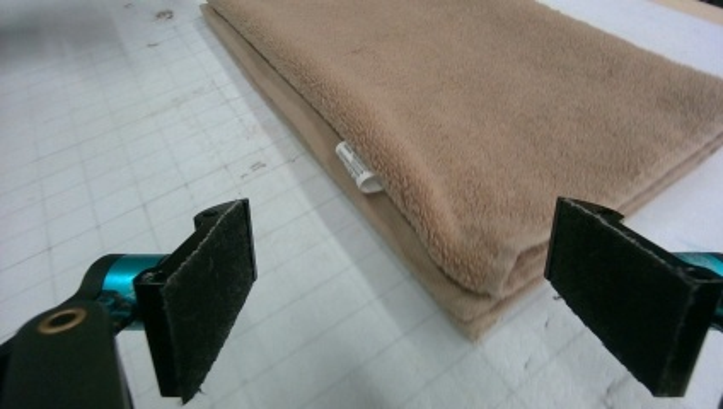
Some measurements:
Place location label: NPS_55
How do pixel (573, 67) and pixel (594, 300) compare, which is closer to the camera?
pixel (594, 300)
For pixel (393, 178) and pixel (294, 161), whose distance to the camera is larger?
pixel (294, 161)
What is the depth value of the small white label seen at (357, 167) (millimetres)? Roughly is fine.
175
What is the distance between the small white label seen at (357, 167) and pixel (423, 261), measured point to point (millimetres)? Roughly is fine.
54
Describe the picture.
A folded brown fluffy cloth lies on a white gridded surface, with two black gripper fingers in the foreground.
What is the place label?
The place label is NPS_55.
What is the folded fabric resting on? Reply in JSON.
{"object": "folded fabric", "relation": "on", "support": "white surface with grid lines"}
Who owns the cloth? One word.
Unknown
